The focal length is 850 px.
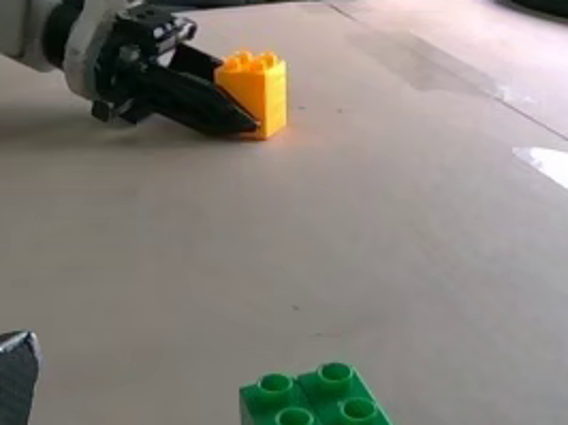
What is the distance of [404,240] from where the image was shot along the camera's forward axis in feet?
1.190

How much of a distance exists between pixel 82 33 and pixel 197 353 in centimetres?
25.2

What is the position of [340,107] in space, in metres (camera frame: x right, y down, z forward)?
(0.034, -0.063, 0.520)

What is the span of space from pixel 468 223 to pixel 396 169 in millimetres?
68

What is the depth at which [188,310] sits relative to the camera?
316 millimetres

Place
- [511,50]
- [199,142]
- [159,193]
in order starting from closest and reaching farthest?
1. [159,193]
2. [199,142]
3. [511,50]

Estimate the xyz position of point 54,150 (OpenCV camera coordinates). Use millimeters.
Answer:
(-130, -35, 475)

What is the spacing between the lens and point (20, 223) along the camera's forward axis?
0.392 metres

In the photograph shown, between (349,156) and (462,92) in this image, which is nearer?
(349,156)

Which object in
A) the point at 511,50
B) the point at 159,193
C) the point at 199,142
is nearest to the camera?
the point at 159,193

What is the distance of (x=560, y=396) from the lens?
10.43 inches

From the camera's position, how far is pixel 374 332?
300 mm

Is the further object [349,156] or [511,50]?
[511,50]

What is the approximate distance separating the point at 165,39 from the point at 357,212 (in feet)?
0.556

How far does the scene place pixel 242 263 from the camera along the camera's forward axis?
349 millimetres

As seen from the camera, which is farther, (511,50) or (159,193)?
(511,50)

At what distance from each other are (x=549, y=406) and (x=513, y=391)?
1.2cm

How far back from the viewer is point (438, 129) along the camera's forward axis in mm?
483

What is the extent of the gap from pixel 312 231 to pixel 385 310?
0.070 metres

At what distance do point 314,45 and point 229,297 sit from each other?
14.78 inches

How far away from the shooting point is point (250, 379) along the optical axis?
278 mm

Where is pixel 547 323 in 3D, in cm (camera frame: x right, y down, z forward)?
(9.4, 4.0, 30.2)

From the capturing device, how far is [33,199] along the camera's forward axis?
41.5cm
